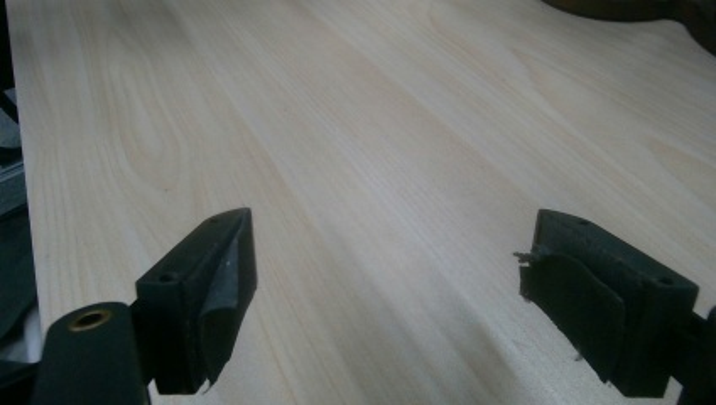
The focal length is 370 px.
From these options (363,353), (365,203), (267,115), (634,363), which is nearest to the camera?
(634,363)

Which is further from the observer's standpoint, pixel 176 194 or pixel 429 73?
pixel 429 73

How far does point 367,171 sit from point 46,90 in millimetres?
213

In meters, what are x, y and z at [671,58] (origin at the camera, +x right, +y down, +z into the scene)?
(0.166, -0.076, 0.193)

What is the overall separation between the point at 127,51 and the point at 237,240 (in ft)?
0.757

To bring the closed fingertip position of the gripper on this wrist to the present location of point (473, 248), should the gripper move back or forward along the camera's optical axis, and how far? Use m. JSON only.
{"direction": "forward", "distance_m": 0.030}

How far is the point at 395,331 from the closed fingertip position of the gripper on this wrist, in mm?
42

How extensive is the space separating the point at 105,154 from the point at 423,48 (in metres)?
0.185

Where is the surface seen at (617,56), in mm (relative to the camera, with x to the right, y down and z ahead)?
(141, -79, 198)

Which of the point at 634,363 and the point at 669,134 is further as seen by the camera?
the point at 669,134

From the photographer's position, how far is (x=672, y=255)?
134 mm

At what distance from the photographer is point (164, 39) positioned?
24.7 cm

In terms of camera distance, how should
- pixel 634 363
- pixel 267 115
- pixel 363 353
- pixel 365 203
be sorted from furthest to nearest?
pixel 267 115 > pixel 365 203 > pixel 363 353 > pixel 634 363

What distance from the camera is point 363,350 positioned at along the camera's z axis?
12.6cm

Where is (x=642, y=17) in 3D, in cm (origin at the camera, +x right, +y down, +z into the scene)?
(16.4, -10.6, 20.9)

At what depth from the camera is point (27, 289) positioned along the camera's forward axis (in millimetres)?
233

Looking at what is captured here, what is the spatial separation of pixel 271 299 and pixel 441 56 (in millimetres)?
162

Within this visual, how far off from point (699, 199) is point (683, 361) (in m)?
0.121

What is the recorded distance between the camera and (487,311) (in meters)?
0.129

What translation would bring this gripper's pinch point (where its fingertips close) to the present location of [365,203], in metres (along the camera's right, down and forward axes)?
(-0.005, -0.006, 0.047)

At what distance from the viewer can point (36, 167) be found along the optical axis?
0.190m

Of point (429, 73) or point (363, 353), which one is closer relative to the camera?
point (363, 353)

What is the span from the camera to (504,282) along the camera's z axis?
134mm

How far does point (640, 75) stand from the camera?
0.188m

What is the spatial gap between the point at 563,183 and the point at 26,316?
309 millimetres

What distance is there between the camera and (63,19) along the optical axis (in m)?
0.274

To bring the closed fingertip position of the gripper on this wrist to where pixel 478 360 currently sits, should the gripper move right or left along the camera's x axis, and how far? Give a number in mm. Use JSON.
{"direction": "right", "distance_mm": 31}
